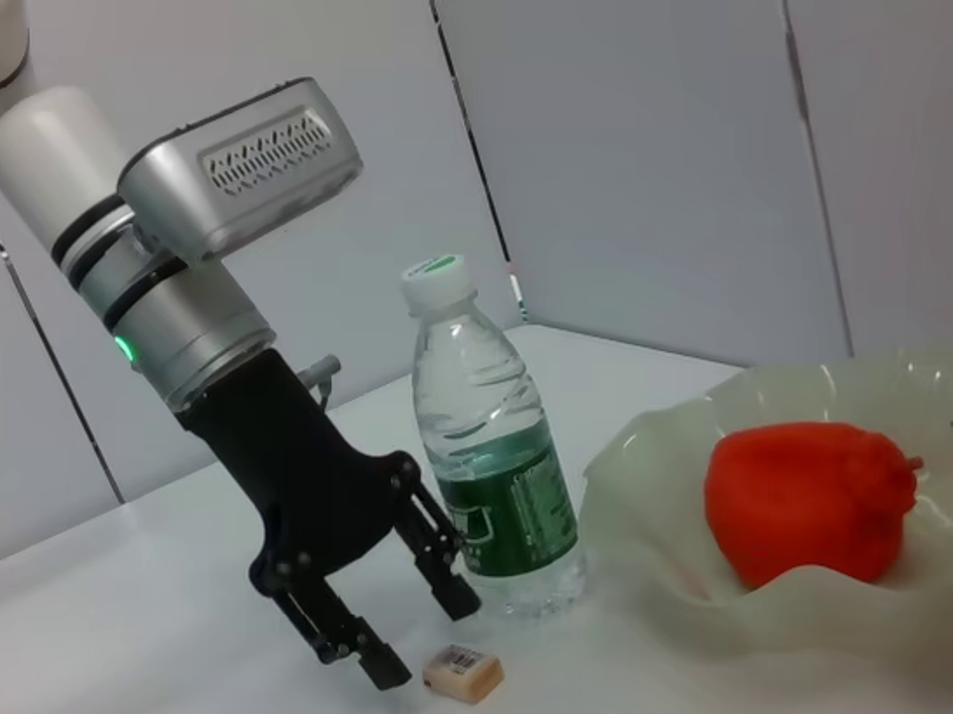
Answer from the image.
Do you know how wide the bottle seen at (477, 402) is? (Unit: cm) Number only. 5.9
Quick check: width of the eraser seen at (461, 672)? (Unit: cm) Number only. 2.2
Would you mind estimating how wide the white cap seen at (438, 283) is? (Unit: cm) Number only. 3.0
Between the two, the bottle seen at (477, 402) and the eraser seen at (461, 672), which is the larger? bottle
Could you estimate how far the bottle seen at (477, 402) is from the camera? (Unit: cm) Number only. 47.6
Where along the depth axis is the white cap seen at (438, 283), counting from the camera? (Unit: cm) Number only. 46.2
